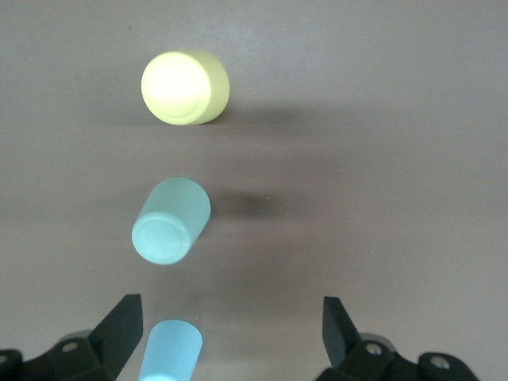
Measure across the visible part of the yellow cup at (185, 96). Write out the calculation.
Actual size ≈ 5.6 cm
Endpoints: (183, 51), (187, 124)
Apparent size = √((187 − 183)² + (124 − 51)²) = 73 px
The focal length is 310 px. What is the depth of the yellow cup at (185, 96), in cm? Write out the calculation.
Depth = focal length × actual size ÷ apparent size = 310 × 5.6 ÷ 73 = 23.8 cm
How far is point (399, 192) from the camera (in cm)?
36.4
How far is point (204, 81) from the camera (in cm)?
24.3
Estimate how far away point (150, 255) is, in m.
0.295
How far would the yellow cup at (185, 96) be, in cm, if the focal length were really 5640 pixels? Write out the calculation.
Depth = focal length × actual size ÷ apparent size = 5640 × 5.6 ÷ 73 = 432.7 cm
